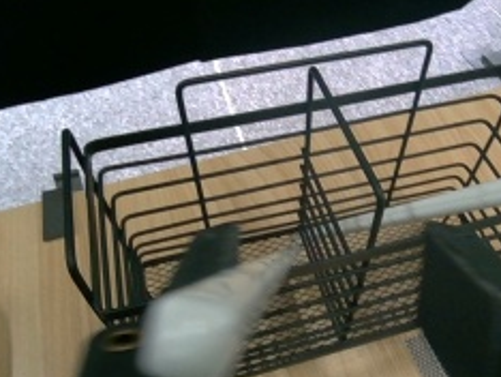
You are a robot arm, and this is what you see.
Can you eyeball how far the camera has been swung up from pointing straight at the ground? Approximately 40°
